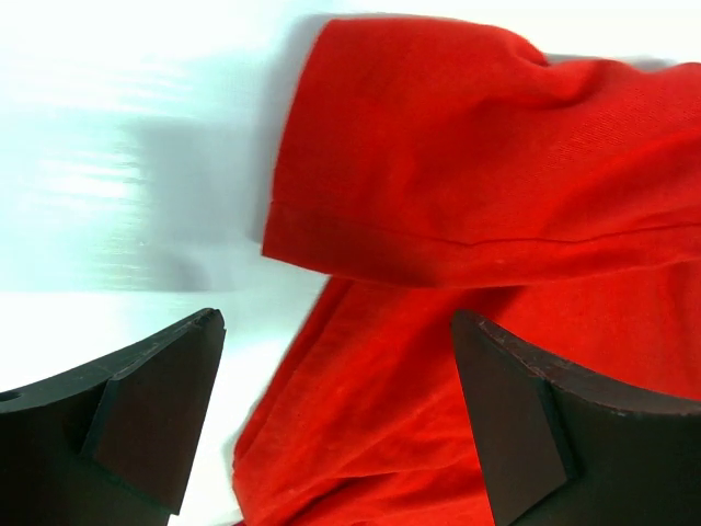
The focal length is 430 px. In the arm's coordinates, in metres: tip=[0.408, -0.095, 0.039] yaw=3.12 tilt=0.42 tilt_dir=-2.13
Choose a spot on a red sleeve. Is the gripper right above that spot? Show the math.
Red sleeve: pixel (449, 159)
Where the gripper would land: (324, 279)
Error right in the picture ≈ 0.040 m
Error up in the picture ≈ 0.050 m
Picture right, in the arm's axes = (cos(yaw), sin(yaw)) = (cos(3.12), sin(3.12)) = (-1.000, 0.022)
Picture up, in the arm's axes = (-sin(yaw), cos(yaw)) = (-0.022, -1.000)
Move = error right × picture right + error up × picture up = 0.040 × (-1.000, 0.022) + 0.050 × (-0.022, -1.000) = (-0.041, -0.049) m
Target = tip + move = (0.408, -0.095) + (-0.041, -0.049) = (0.367, -0.144) m
Length of the move = √((-0.041)² + (-0.049)²) = 0.064 m
Lined up (within 0.02 m)? 0.064 ≥ 0.02, so no
